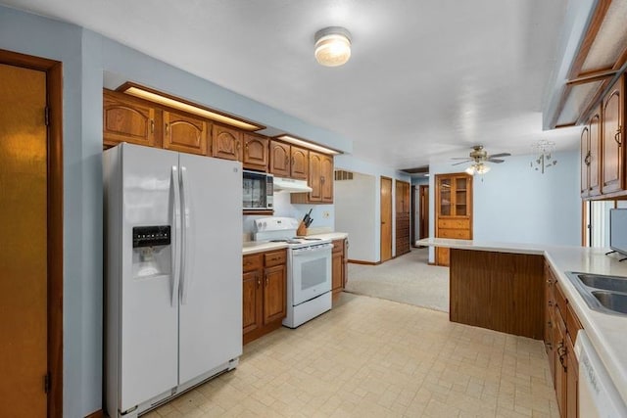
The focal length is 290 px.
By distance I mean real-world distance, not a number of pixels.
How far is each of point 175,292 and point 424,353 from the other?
219 centimetres

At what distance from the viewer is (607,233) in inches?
159

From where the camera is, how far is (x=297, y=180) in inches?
147

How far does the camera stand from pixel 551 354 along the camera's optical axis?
2234 millimetres

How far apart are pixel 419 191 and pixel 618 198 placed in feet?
24.9

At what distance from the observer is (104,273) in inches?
75.3

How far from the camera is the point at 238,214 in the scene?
7.98 ft

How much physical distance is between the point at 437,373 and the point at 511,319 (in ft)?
4.34

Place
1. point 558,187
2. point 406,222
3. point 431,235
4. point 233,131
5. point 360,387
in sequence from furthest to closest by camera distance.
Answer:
point 406,222 > point 431,235 > point 558,187 > point 233,131 > point 360,387

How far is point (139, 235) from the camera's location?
184 cm

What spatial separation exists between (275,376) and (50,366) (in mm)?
1430

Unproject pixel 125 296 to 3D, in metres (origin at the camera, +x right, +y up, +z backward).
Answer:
(-1.13, -0.53, -1.77)

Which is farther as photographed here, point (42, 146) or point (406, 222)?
point (406, 222)

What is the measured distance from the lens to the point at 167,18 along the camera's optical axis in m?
1.66

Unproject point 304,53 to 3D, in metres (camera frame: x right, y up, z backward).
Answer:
(-0.06, 1.06, -2.01)

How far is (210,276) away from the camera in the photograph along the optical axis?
86.7 inches

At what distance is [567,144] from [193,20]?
5650 mm

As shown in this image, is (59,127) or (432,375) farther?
(432,375)

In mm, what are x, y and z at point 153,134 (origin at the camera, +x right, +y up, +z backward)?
(-1234, 574, -2266)

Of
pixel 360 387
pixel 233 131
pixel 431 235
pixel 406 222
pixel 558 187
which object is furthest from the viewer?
pixel 406 222

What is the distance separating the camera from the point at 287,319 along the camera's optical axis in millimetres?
3248

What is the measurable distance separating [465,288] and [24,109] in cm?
404

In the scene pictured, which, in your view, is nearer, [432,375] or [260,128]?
[432,375]
